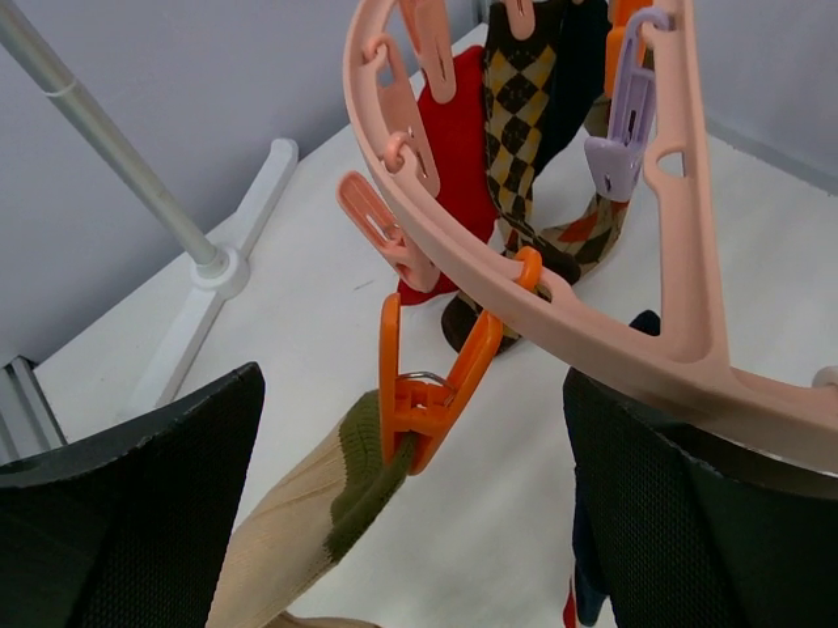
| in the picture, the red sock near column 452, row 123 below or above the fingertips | above |
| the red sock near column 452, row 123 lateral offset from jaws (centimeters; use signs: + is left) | -2.0 |
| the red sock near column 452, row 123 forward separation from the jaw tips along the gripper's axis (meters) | 0.197 |
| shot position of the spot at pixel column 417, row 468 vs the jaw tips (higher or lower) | lower |
